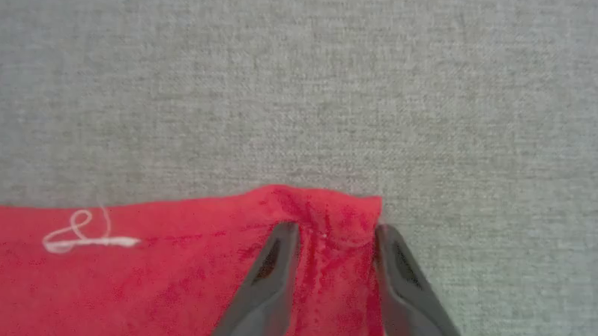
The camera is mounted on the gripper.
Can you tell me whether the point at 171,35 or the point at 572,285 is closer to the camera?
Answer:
The point at 572,285.
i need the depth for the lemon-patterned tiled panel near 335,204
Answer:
Not in this picture.
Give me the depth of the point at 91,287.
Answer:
10.6 cm.
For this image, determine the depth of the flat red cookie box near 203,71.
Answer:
Flat red cookie box not visible.
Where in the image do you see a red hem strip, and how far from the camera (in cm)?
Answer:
330,290, 10.0 cm
